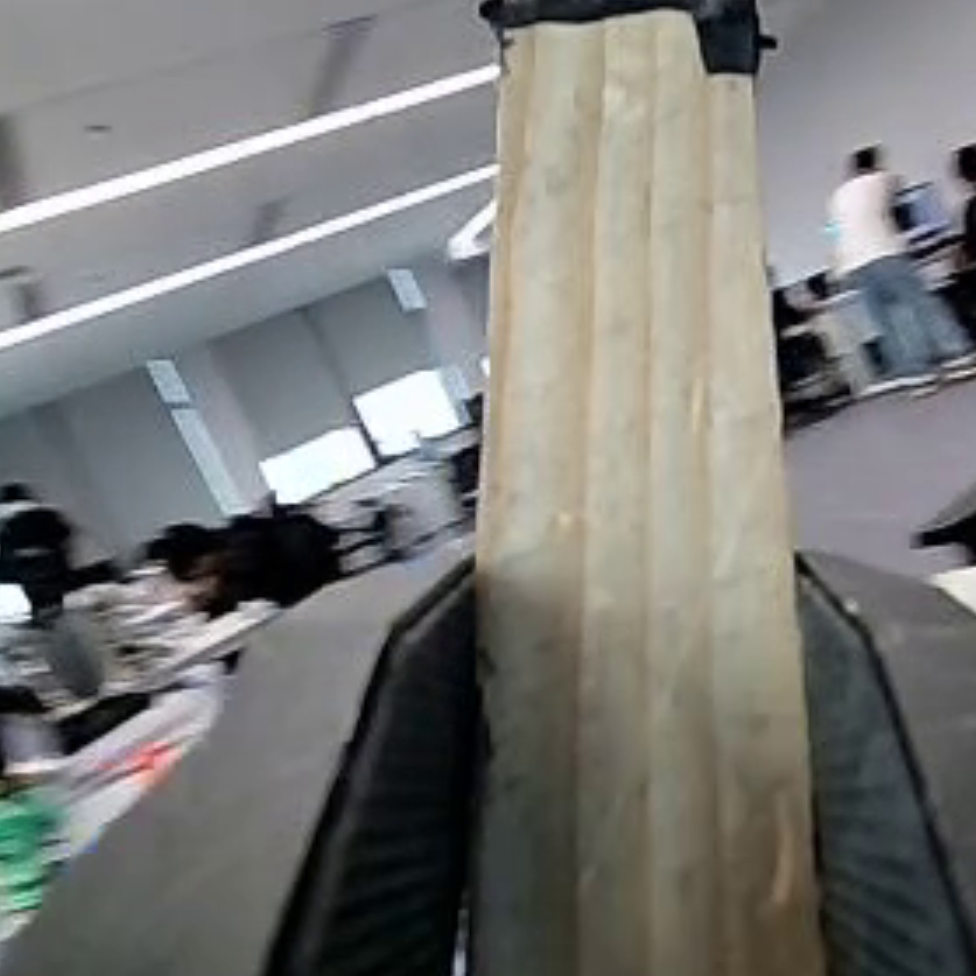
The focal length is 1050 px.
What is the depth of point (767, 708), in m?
0.085
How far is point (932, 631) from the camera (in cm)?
7.5
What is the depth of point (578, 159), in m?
0.110
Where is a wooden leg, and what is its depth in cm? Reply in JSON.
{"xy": [634, 369], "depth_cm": 9.9}
